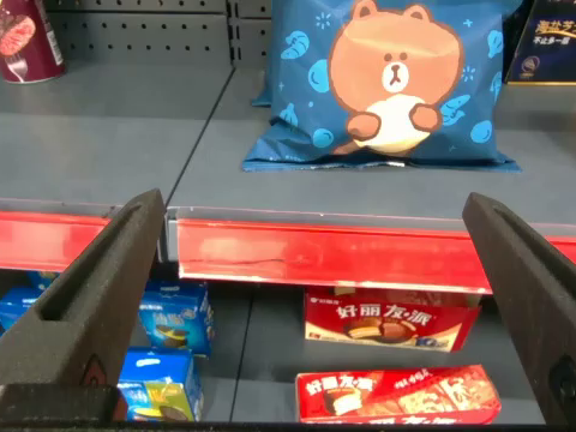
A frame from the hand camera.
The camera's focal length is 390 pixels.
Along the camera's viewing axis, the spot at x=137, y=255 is 102 millimetres out.
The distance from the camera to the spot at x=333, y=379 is 501 millimetres.
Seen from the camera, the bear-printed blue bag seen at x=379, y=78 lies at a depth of 261 millimetres.
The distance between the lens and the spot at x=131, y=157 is 321 millimetres.
